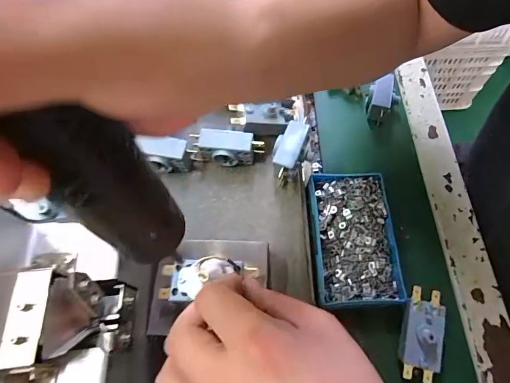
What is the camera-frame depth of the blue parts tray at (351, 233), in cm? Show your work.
Edge pixels: (348, 174), (363, 307)
Actual size across the view ~ 11.7 cm
Size in the image = sqrt((363 - 348)**2 + (307 - 174)**2) = 134 px
Focal length ~ 360 px
Distance from the camera = focal length * actual size / size in the image = 360 * 11.7 / 134 = 31.4 cm
